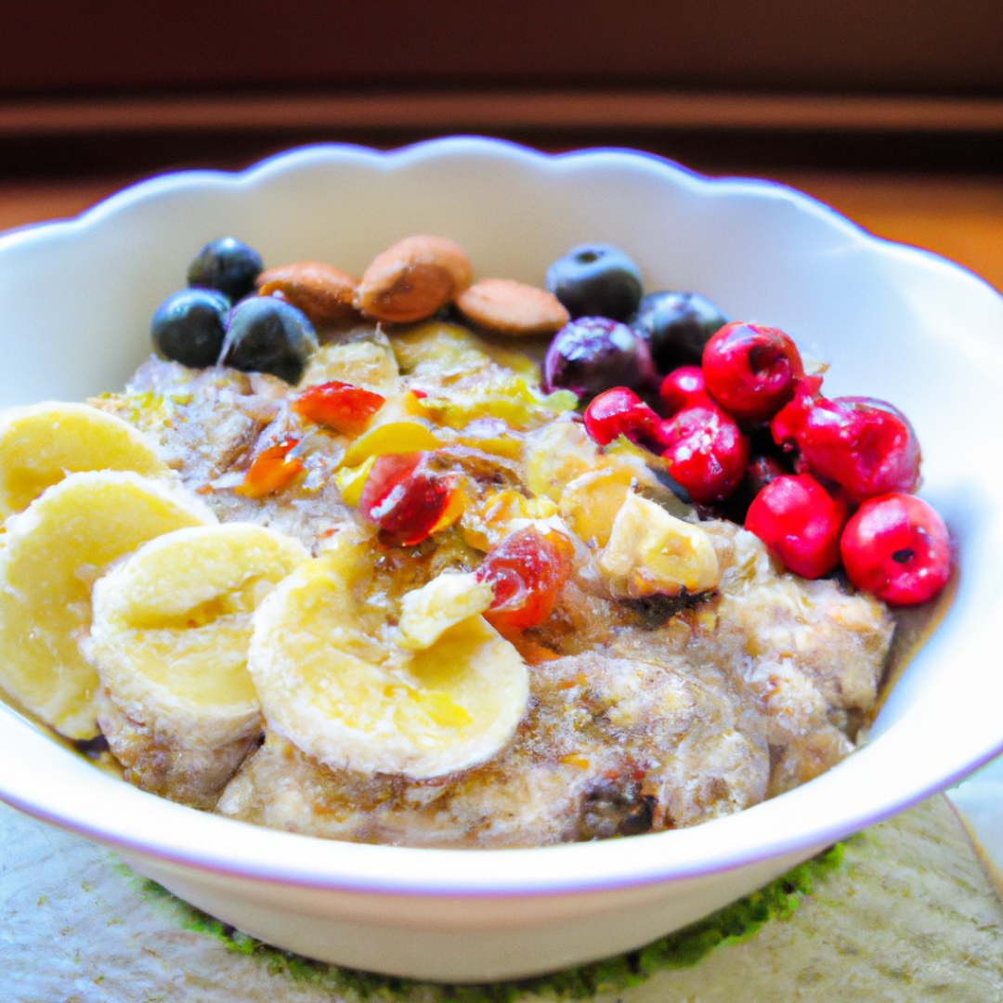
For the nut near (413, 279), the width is 1.2 centimetres.
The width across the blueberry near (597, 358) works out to 1.5 centimetres.
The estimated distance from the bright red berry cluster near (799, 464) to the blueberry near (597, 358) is 3.3 centimetres.
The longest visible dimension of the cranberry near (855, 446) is 1.9 centimetres.
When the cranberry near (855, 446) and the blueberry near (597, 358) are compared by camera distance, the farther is the blueberry.
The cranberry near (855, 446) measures 1.1 centimetres across.
